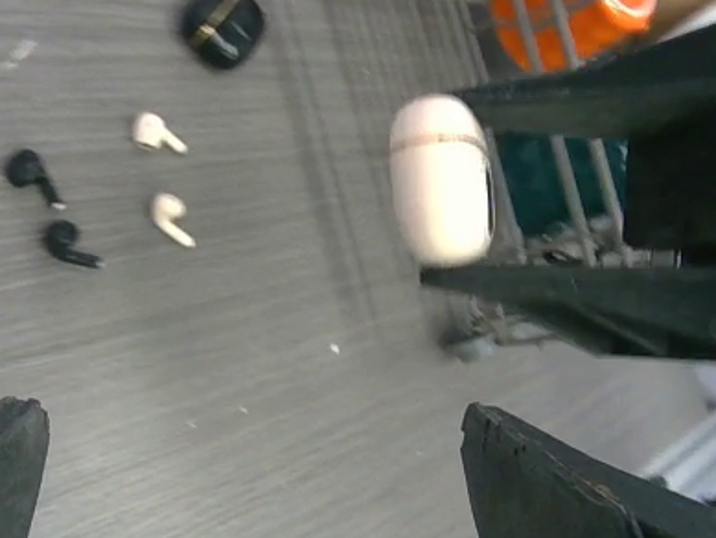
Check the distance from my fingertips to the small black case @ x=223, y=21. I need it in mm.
319

